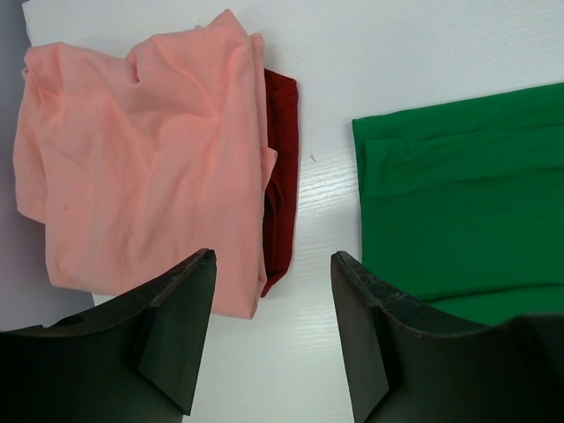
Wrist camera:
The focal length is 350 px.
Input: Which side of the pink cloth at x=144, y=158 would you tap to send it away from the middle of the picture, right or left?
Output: right
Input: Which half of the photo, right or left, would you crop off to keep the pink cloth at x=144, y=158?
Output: right
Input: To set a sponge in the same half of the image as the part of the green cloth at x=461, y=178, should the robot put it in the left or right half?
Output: right
